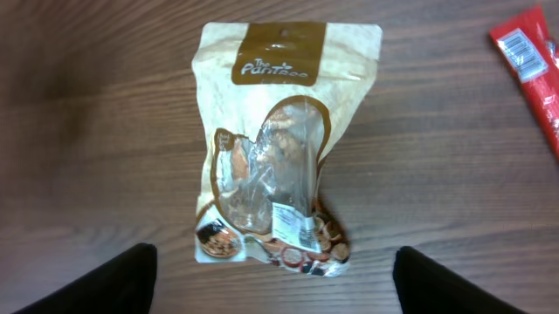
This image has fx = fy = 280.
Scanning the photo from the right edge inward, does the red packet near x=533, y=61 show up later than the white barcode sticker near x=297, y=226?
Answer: No
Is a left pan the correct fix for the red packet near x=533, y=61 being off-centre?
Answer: No
